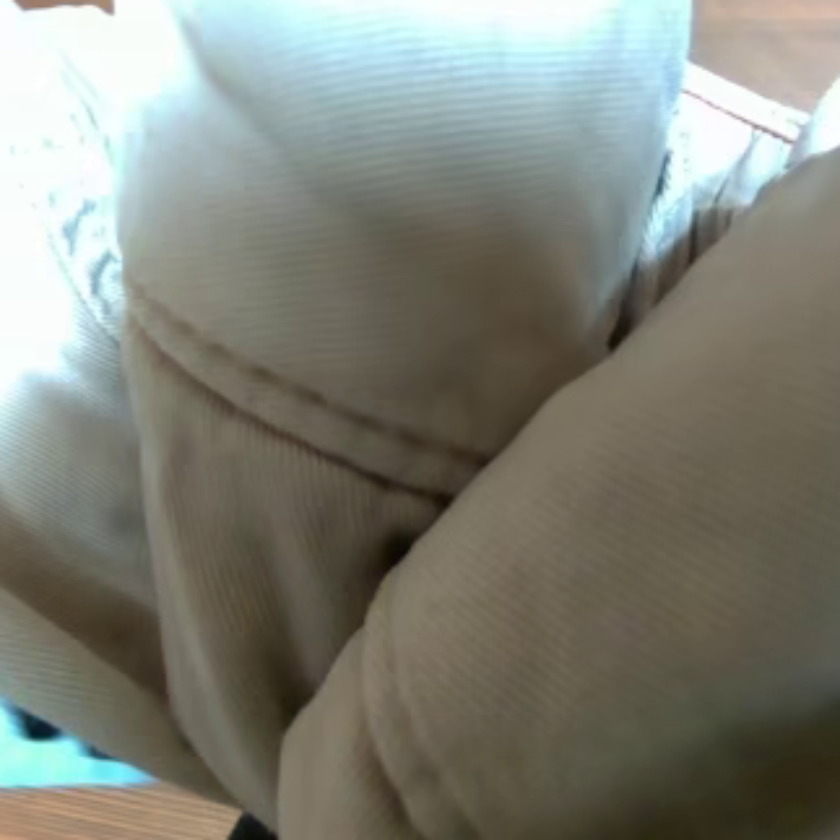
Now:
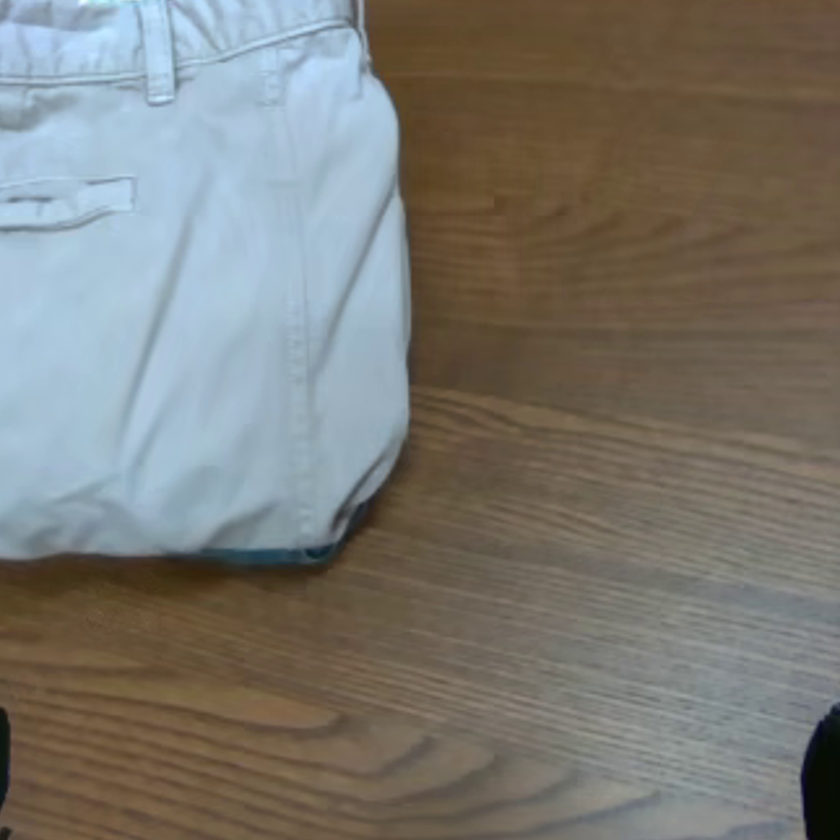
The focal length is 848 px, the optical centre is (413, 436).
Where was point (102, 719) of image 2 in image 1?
out of view
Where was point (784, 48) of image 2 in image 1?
out of view
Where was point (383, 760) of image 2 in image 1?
out of view
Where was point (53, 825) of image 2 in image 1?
out of view
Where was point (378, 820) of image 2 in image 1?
out of view
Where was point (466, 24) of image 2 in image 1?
out of view
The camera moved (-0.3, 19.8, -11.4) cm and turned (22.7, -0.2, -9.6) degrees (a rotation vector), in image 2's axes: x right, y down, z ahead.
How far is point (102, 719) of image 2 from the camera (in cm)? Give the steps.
Match in image 1: out of view, so can't triangulate
Depth ≈ 37.5 cm
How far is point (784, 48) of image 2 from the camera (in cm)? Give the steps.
Match in image 1: out of view, so can't triangulate
Depth ≈ 48.6 cm
